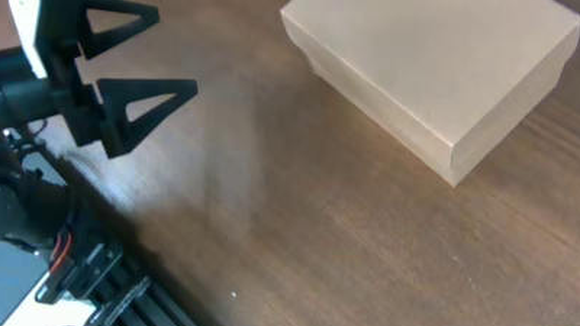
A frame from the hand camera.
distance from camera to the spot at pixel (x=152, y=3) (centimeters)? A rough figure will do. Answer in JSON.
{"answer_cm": 62}

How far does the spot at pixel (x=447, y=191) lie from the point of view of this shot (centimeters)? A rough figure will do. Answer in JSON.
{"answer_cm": 41}

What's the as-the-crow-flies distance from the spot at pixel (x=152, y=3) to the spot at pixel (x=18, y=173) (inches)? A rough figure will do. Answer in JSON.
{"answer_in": 12}

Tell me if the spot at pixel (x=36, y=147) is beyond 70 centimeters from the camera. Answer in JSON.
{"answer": false}

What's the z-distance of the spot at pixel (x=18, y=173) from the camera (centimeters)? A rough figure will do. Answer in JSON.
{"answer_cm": 40}

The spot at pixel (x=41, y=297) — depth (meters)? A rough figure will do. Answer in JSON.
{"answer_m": 0.46}

